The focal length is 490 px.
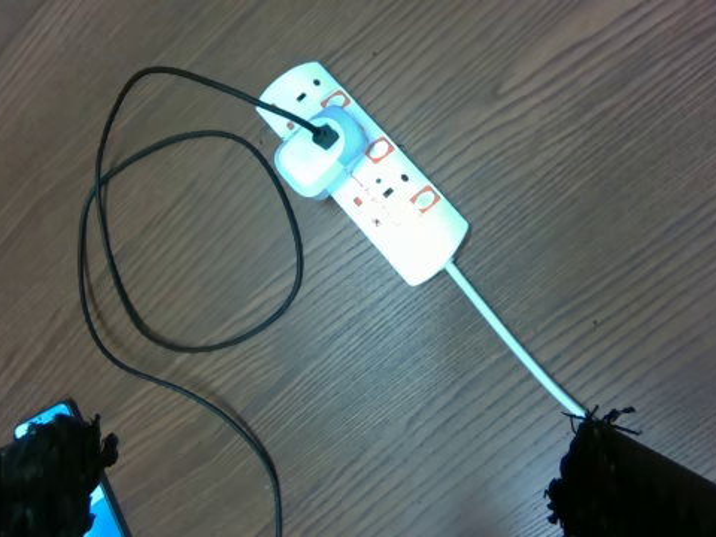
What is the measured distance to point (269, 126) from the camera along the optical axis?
0.430 meters

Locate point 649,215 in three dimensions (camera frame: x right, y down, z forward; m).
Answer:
(0.218, -0.040, 0.369)

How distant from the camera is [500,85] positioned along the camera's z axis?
391mm

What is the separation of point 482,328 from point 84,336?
0.379 metres

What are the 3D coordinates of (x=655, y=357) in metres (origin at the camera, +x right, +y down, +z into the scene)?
(0.221, 0.066, 0.368)

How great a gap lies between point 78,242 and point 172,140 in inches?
5.59

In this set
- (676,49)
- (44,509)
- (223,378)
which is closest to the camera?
(44,509)

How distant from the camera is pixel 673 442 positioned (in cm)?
36.6

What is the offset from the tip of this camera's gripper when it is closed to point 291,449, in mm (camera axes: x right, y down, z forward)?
(-55, 126, 330)

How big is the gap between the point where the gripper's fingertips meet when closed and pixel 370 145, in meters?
0.321

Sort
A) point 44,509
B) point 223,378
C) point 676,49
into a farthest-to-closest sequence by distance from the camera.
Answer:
point 223,378
point 676,49
point 44,509

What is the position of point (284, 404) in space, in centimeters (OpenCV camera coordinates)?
(-6.6, 12.1, 42.6)

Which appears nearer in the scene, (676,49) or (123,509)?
(676,49)

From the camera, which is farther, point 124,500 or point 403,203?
point 124,500

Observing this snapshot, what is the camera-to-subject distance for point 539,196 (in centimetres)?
38.4

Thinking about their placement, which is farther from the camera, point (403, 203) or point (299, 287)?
point (299, 287)

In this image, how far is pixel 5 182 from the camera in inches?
19.21

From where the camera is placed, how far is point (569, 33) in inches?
14.97

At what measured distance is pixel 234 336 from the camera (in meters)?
0.436

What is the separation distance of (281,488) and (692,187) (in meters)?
0.410

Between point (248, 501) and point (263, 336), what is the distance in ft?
0.496

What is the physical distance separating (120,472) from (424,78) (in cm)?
46.0

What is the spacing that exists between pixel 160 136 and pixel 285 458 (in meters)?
0.321

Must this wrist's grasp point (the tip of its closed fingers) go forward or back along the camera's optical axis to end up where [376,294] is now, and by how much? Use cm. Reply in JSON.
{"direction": "forward", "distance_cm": 31.6}

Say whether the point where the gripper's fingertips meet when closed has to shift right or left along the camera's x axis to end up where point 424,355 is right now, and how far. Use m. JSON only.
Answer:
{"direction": "right", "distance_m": 0.059}

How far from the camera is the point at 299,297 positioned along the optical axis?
424 millimetres

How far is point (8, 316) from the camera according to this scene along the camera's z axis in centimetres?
48.6
